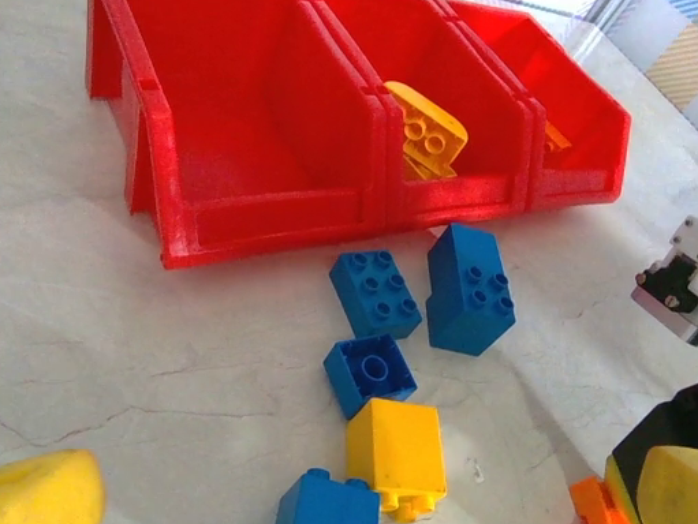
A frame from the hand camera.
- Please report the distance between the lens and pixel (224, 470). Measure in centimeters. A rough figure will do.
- 22 centimeters
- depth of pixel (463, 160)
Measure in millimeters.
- 389 millimeters
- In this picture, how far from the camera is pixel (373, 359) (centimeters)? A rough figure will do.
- 25 centimeters
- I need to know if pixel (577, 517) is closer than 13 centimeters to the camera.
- No
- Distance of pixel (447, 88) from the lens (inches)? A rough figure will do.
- 16 inches
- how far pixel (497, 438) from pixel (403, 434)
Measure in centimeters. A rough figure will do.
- 8 centimeters
